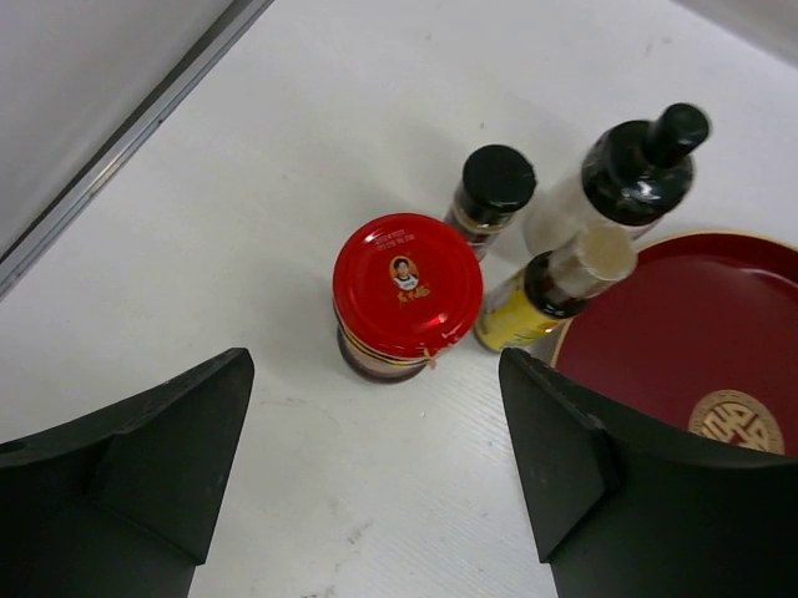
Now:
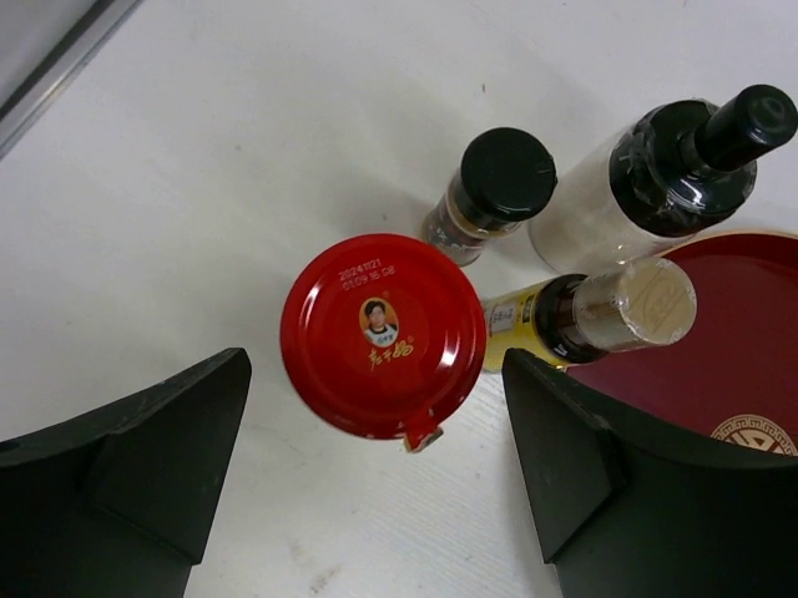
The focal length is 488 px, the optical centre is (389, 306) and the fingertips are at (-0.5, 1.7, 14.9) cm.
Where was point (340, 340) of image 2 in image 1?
[376, 286]
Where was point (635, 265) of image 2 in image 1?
[588, 227]
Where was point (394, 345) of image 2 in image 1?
[415, 289]
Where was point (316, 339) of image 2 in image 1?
[359, 286]
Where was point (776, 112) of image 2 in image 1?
[692, 121]
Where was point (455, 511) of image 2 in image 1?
[472, 473]
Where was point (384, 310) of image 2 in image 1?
[408, 265]
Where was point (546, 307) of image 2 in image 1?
[533, 276]
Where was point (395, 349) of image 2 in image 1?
[416, 291]
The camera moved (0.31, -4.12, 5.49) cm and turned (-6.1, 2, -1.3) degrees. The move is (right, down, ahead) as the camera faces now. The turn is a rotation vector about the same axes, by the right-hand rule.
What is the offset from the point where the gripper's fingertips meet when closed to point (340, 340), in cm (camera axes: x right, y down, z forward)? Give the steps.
In image 1: (376, 286)
Lens distortion: small
With the camera's turn undone = (376, 286) rotated by (6.1, -2, 1.3) degrees = (360, 233)
Shift in y = 233 - 340 = -107 px
Pixels from centre = 233 - 306 = -73 px
Depth = (focal length × move down - pixels from centre × move ahead) / shift = (488 × (-4.12) - (-73) × 5.49) / (-107) = (-2010.56 - (-400.77)) / (-107) = -1609.79 / (-107) = 15.0 cm
Right of the camera = (x - centre x) × depth / focal length = (340 - 389) × 15.0 / 488 = -1.5 cm
Down from the camera = (y - centre y) × depth / focal length = (340 - 306) × 15.0 / 488 = 1.0 cm
Offset = (right, down, depth) - fingertips = (-1.5, 1.0, 15.0) - (-0.5, 1.7, 14.9) = (-1.0, -0.7, 0.1) cm
Between the fingers? yes
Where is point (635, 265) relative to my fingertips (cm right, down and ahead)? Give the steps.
In image 1: (588, 227)
Lens distortion: small
With the camera's turn undone = (588, 227) rotated by (6.1, -2, 1.3) degrees = (575, 178)
Shift in y = 178 - 265 = -87 px
Pixels from centre = 178 - 306 = -128 px
Depth = (focal length × move down - pixels from centre × move ahead) / shift = (488 × (-4.12) - (-128) × 5.49) / (-87) = (-2010.56 - (-702.72)) / (-87) = -1307.84 / (-87) = 15.0 cm
Right of the camera = (x - centre x) × depth / focal length = (635 - 389) × 15.0 / 488 = 7.6 cm
Down from the camera = (y - centre y) × depth / focal length = (265 - 306) × 15.0 / 488 = -1.3 cm
Offset = (right, down, depth) - fingertips = (7.6, -1.3, 15.0) - (-0.5, 1.7, 14.9) = (8.1, -3.0, 0.1) cm
Between the fingers? no
